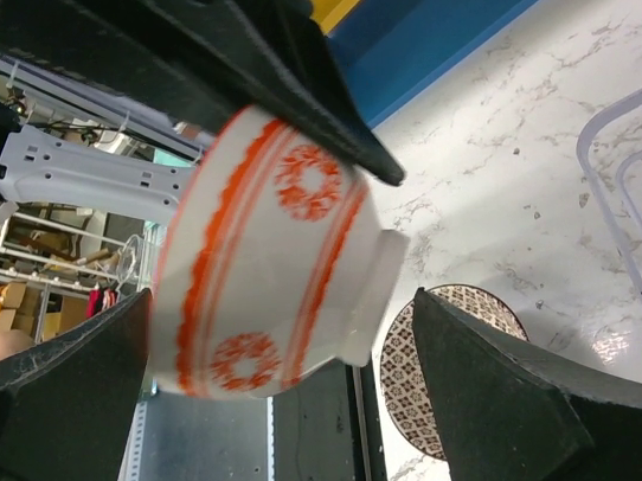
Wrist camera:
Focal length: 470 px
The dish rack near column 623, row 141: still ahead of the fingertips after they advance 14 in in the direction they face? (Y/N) N
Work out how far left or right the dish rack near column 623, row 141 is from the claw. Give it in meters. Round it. Right 0.24 m
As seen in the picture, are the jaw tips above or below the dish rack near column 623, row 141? Below
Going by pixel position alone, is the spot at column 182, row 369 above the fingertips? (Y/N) N
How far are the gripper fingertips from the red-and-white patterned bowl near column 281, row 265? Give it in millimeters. About 25 mm
